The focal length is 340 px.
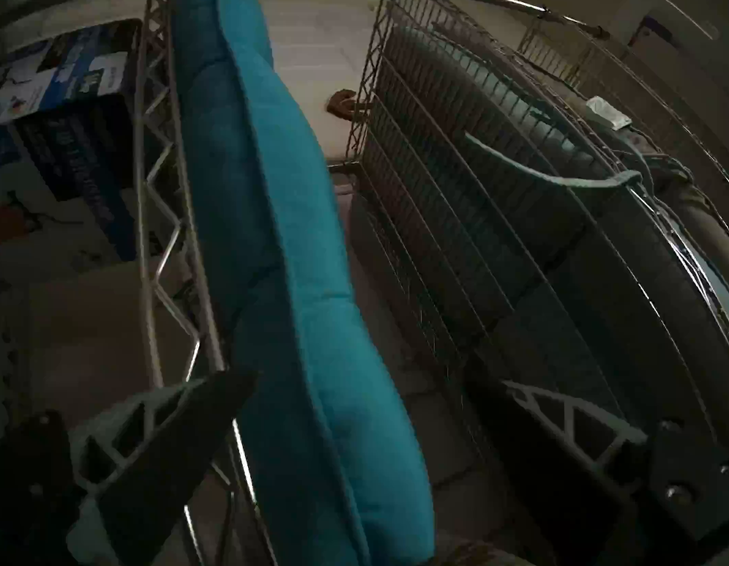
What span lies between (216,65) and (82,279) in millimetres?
621

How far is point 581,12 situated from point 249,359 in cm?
276.6

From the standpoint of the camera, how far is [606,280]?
320 millimetres

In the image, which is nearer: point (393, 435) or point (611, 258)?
point (393, 435)

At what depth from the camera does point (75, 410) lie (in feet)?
1.597

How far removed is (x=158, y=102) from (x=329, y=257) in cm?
15.4

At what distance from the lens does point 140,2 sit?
1239mm

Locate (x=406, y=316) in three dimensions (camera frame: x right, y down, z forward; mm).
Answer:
(95, 75, 750)

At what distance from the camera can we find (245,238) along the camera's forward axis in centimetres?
15.9

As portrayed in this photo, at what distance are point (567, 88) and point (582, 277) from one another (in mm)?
298

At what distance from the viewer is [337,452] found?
12.5 cm

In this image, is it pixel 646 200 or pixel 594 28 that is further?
pixel 594 28

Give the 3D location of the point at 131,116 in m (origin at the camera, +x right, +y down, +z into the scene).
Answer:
(-0.214, -0.154, 0.270)

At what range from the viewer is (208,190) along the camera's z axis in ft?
0.554

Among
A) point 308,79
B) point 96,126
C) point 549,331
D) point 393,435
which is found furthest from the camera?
point 308,79

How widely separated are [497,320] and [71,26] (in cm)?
210.5

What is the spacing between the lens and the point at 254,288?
152 mm

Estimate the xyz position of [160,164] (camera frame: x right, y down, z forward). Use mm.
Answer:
(-111, -65, 168)

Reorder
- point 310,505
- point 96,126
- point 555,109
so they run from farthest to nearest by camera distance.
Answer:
point 555,109 → point 96,126 → point 310,505

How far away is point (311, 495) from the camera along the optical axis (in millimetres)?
121

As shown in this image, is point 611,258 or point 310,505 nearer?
point 310,505

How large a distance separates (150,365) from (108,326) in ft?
1.966

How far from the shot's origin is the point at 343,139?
1002mm
